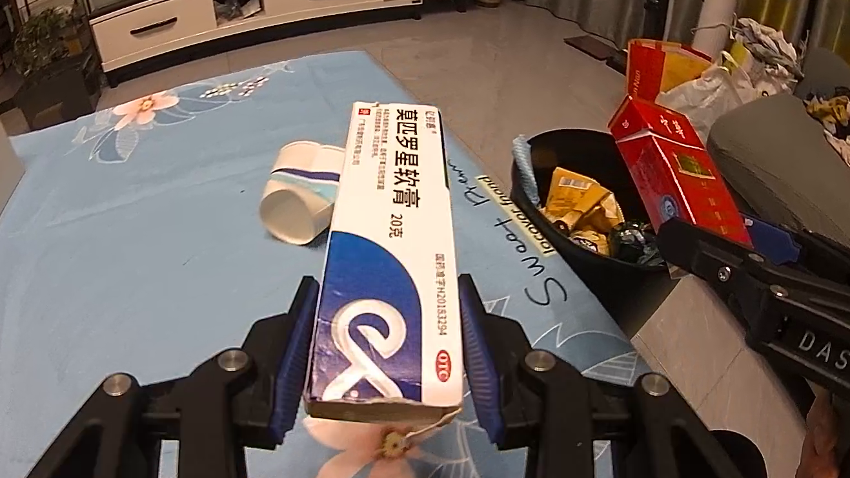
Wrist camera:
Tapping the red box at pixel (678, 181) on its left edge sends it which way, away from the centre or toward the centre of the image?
Away from the centre.
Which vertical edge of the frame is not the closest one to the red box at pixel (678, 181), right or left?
Left.
